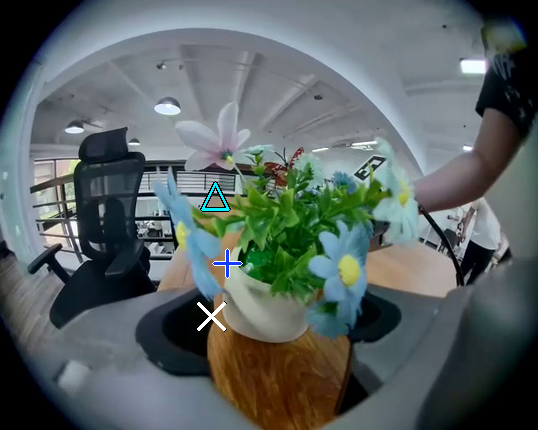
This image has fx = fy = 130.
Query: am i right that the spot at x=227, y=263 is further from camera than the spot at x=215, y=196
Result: No
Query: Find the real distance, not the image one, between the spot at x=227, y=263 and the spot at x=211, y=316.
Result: 6.8 inches
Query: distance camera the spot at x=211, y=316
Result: 2.1 inches
